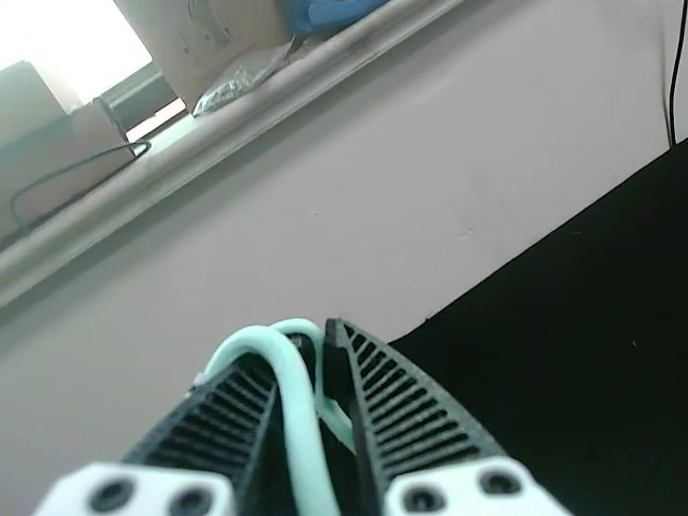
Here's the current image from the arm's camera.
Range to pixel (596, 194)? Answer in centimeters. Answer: 63.0 centimeters.
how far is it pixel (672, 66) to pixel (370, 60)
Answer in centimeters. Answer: 54.6 centimeters.
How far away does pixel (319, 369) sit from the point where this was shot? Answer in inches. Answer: 5.0 inches.
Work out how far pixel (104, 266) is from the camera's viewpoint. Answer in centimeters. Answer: 36.9 centimeters.
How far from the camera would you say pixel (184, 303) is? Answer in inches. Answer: 15.8 inches.
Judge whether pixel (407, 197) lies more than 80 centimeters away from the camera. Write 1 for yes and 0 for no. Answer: 0
